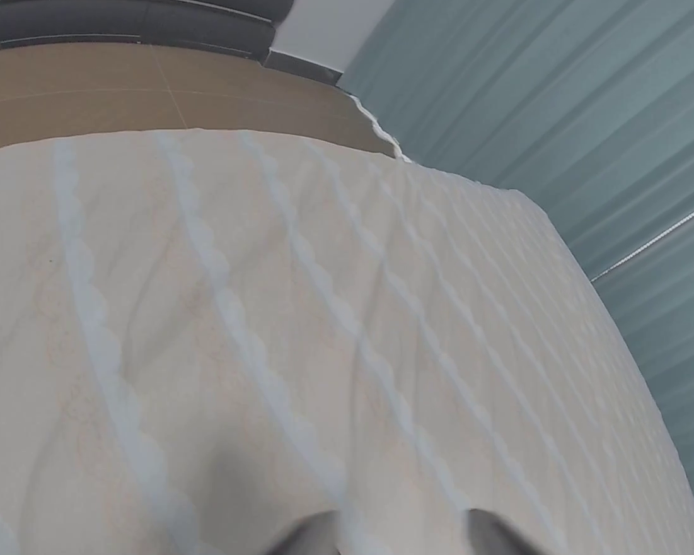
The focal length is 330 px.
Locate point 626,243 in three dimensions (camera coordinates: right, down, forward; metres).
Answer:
(1.022, -0.180, 0.966)

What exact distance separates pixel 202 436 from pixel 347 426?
81mm

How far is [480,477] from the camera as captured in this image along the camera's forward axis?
0.657 feet

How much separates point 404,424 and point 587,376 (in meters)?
0.421

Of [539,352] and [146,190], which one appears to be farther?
[539,352]

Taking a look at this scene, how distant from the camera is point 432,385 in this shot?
0.767ft

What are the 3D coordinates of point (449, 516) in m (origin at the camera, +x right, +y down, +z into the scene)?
(0.064, 0.153, 0.168)

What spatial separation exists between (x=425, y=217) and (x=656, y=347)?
1.238 m

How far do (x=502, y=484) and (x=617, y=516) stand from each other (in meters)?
0.273

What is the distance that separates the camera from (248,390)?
0.542ft

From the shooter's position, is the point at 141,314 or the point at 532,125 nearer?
the point at 141,314

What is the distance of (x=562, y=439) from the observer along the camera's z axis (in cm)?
28.6

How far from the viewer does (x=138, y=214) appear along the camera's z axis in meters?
0.192

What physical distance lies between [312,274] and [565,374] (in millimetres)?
383

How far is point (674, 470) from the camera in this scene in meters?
0.515

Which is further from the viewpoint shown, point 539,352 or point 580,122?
point 580,122

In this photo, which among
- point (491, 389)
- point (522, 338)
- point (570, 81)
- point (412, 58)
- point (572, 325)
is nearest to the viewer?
point (491, 389)

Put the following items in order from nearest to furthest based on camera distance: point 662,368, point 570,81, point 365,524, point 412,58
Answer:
point 365,524 → point 662,368 → point 570,81 → point 412,58

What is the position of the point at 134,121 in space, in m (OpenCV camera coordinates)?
(-0.645, -0.493, 0.899)

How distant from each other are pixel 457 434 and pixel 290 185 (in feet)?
0.803

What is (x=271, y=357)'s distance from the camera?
0.184m

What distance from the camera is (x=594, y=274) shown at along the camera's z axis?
1.067m

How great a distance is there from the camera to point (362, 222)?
0.312m
